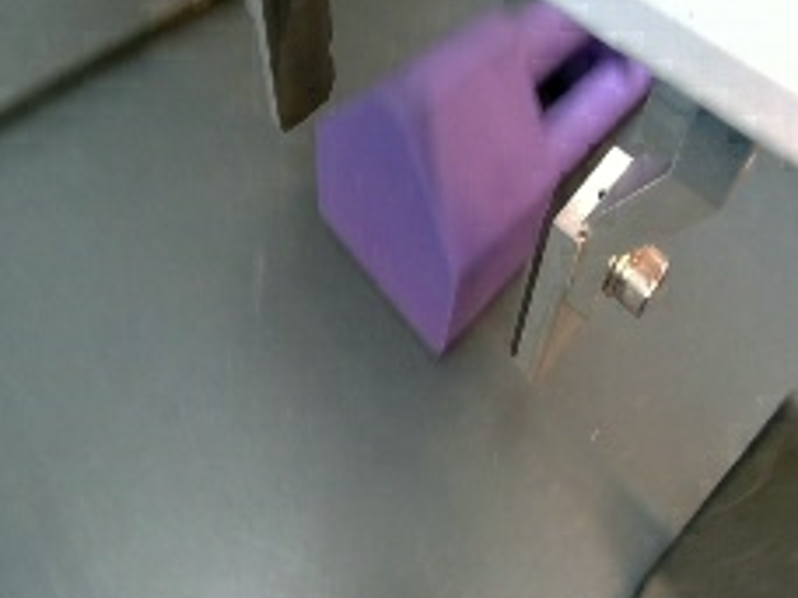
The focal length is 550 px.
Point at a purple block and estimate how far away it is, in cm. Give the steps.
Pixel: (439, 180)
Endpoints: (392, 76), (542, 212)
Apparent span = √((542 - 392)² + (212 - 76)²) = 202 px
True span ≈ 5.0 cm
Depth = focal length · true span / apparent span = 550 · 5.0 / 202 = 13.6 cm
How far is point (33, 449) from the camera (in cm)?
13.7
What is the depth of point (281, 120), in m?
0.155
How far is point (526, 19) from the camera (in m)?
0.150
